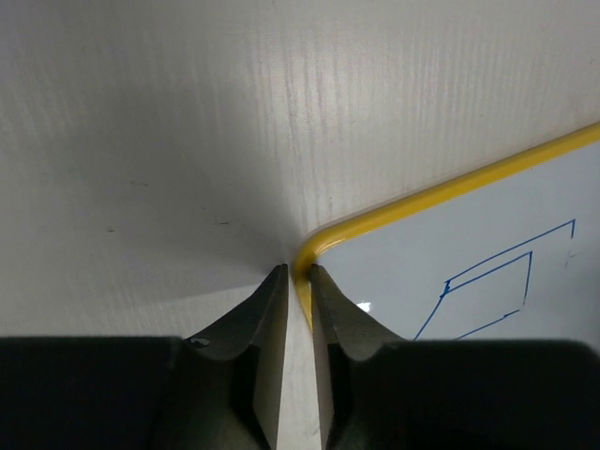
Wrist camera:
**What is the distance between the camera and point (x=45, y=169) (meters)? Roughly is fine. Answer in a sentence.**
Looking through the camera, point (x=45, y=169) is about 0.12 m away.

**Would you say point (x=272, y=280) lies more than 0.06 m from where the camera is? Yes or no?**
yes

**between point (x=487, y=224) and point (x=409, y=71) which is further from camera
Answer in a sentence.**
Comparing point (x=409, y=71) and point (x=487, y=224), the more distant object is point (x=487, y=224).

**How far away does point (x=337, y=427) sit from the point where this was shot (meters)? Roughly is fine. Answer in a sentence.**
The depth at point (x=337, y=427) is 0.06 m.

**Pick the nearer of point (x=462, y=226) and point (x=270, y=300). Answer in a sentence.**
Of point (x=462, y=226) and point (x=270, y=300), nearest the camera position is point (x=270, y=300).

**Kindly provide the distance between point (x=270, y=300) and point (x=45, y=169). [meters] Roughly is fine. Answer in a sentence.**
Point (x=45, y=169) lies at a distance from point (x=270, y=300) of about 0.08 m.

**Judging from the image, how far is point (x=337, y=427) from point (x=462, y=226) (meters)? Roughly is fine. Answer in a sentence.**
The distance separating point (x=337, y=427) and point (x=462, y=226) is roughly 0.13 m.

